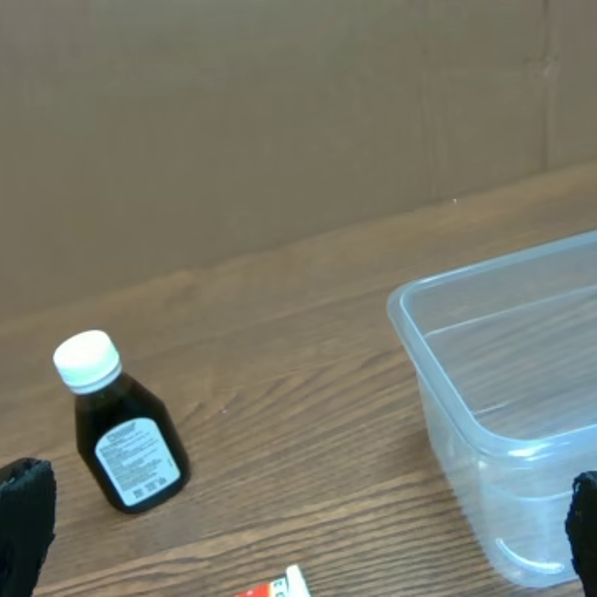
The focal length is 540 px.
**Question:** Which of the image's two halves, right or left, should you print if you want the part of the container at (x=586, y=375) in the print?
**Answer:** right

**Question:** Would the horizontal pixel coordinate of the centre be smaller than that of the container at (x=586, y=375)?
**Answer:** yes

